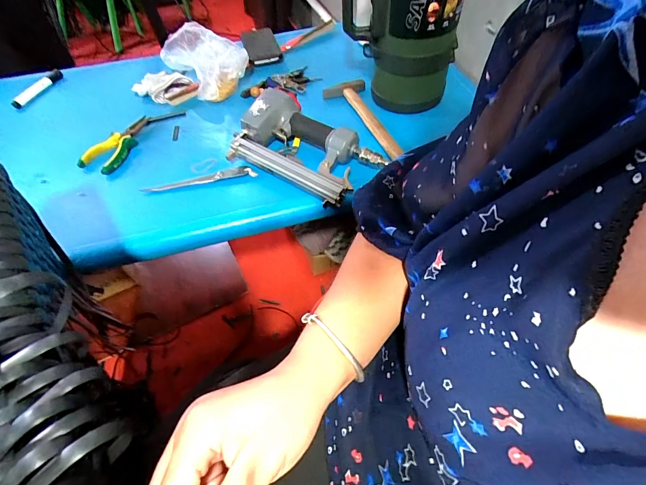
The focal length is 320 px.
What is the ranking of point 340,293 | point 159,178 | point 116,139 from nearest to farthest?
1. point 340,293
2. point 159,178
3. point 116,139

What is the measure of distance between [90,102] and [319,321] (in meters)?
0.78

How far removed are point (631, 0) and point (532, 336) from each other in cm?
15.3

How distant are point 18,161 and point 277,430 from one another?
28.82 inches

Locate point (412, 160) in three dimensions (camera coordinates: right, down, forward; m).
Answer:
(0.098, -0.089, 0.347)

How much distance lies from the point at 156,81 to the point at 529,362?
0.81m

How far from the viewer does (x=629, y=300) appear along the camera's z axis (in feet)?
0.52

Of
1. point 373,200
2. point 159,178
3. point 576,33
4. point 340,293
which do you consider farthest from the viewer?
point 159,178

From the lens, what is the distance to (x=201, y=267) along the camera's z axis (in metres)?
1.01

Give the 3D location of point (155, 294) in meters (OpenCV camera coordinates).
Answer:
(-0.502, 0.154, 0.955)

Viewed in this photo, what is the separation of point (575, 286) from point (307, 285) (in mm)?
979

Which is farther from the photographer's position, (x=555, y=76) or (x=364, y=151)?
(x=364, y=151)

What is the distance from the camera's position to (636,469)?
0.12 m

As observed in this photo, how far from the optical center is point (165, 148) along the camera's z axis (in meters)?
0.61

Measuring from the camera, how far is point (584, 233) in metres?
0.15

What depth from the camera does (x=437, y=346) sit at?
20.5 cm

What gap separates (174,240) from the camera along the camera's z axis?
19.03 inches

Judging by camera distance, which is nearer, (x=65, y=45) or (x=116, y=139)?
(x=116, y=139)

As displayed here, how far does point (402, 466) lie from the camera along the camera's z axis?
10.33 inches

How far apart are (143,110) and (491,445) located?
2.604 ft

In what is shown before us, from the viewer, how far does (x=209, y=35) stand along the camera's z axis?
2.210 feet

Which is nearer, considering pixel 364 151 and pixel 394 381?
pixel 394 381

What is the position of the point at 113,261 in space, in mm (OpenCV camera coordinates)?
(-310, 28, 472)
